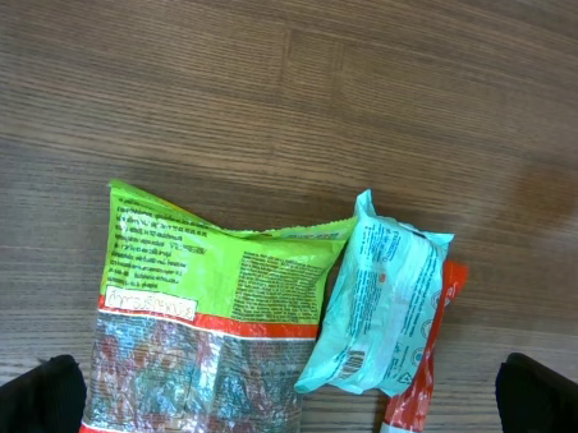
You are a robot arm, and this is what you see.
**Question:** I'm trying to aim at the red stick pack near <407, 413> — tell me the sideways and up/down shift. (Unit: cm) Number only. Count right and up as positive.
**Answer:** [+7.8, -16.4]

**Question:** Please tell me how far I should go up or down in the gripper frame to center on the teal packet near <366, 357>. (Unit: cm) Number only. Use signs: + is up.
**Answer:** -10.5

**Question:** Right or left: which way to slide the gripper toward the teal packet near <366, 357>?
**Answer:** right

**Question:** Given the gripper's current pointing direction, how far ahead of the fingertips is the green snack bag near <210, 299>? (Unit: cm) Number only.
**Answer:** 11.9

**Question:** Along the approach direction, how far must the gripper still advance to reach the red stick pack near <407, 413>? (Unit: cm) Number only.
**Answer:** 12.9

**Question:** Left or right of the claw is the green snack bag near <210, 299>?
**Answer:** left

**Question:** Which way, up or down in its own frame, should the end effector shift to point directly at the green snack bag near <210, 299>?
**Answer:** down

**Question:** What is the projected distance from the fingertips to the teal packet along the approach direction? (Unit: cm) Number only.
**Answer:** 11.9

